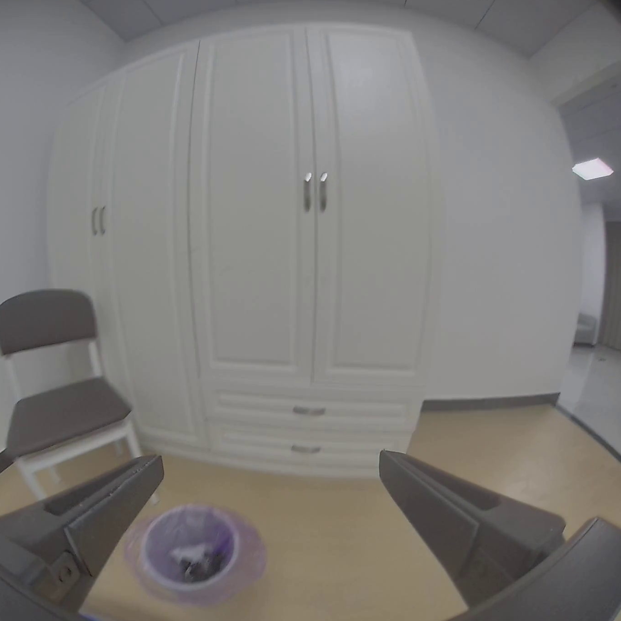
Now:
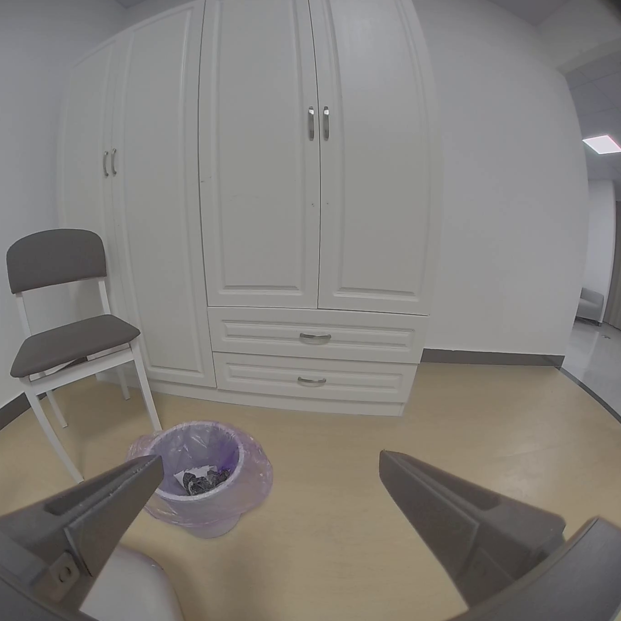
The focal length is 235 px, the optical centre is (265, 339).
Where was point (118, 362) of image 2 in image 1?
[111, 438]
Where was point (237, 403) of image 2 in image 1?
[231, 465]
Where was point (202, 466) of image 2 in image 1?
[197, 544]
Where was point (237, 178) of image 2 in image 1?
[229, 248]
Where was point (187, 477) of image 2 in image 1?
[184, 563]
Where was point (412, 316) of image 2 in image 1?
[407, 388]
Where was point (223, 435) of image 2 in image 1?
[218, 521]
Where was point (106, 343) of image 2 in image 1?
[99, 423]
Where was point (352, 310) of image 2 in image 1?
[346, 384]
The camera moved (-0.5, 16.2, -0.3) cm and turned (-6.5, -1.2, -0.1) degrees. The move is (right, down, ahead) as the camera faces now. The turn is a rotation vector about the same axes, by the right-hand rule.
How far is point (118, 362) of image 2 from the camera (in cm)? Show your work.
In image 1: (111, 438)
Lens distortion: too large to triangulate
Depth by eye ≈ 64.3 cm
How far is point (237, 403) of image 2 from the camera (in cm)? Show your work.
In image 1: (231, 465)
Lens distortion: too large to triangulate
Depth by eye ≈ 102.1 cm
